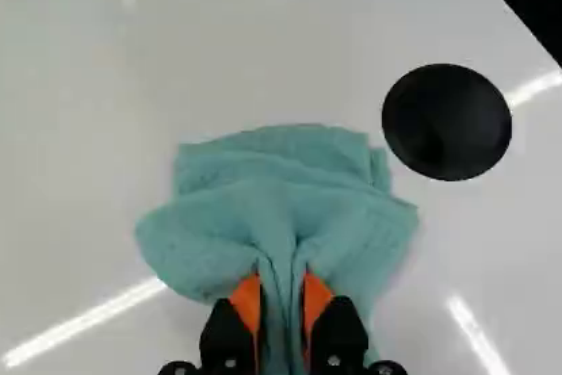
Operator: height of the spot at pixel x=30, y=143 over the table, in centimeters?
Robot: 0.0 cm.
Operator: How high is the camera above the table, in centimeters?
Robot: 21.8 cm.
